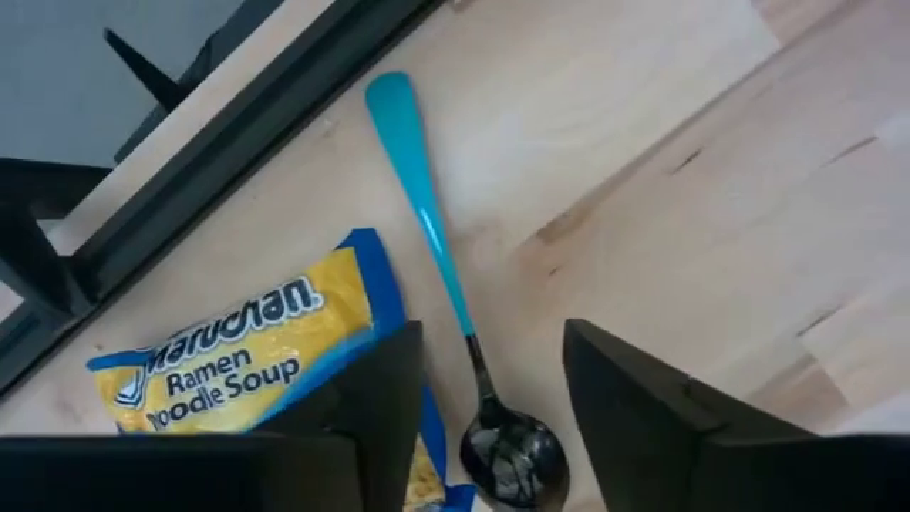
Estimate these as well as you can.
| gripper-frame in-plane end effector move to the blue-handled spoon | right: 0.011 m; down: 0.074 m |
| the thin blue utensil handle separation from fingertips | 0.114 m |
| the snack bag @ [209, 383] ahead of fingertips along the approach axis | 0.051 m |
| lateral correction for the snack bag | left: 0.105 m |
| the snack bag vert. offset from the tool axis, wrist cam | down: 0.048 m |
